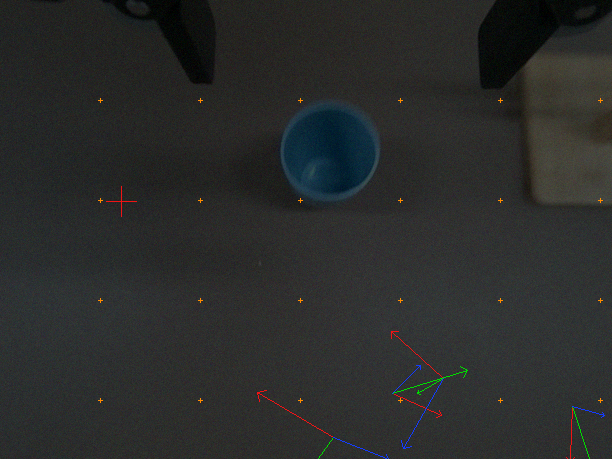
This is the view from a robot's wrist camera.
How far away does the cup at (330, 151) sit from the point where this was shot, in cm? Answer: Somewhere near 44.2 centimetres.
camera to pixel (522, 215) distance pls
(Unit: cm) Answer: Estimated at 44.6 centimetres.
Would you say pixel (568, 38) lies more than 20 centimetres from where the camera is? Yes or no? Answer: Yes
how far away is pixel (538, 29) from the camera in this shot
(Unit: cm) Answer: Depth: 11.4 centimetres.
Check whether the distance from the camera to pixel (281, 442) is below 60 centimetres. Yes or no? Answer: Yes
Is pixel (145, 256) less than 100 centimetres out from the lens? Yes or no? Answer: Yes
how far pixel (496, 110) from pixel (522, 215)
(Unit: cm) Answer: It comes to 11.2 centimetres.
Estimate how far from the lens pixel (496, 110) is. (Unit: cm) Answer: 46.2 centimetres from the camera.
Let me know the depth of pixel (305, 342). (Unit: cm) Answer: Estimated at 43.2 centimetres.
